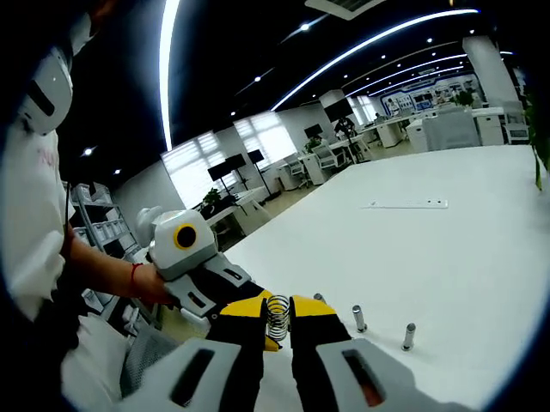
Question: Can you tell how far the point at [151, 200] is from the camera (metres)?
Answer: 3.69 metres

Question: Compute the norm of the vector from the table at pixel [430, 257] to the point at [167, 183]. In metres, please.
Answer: 4.85 metres

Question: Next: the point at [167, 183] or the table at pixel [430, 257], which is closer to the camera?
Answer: The table at pixel [430, 257]

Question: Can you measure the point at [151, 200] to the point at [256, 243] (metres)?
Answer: 4.26 metres

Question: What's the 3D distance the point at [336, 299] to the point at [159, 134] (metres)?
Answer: 4.47 metres

